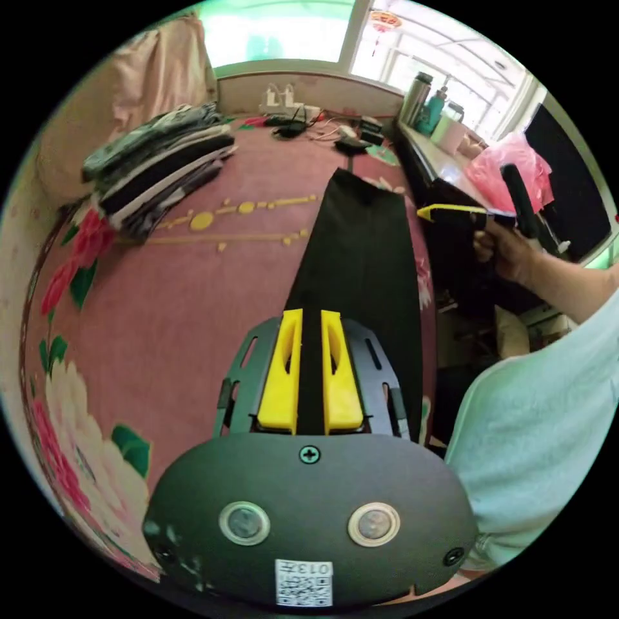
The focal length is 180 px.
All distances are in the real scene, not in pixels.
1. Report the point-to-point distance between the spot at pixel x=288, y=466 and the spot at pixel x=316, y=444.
0.4 in
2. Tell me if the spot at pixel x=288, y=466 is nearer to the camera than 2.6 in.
Yes
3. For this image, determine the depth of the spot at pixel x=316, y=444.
1.6 in
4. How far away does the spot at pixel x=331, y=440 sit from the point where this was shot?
1.7 in
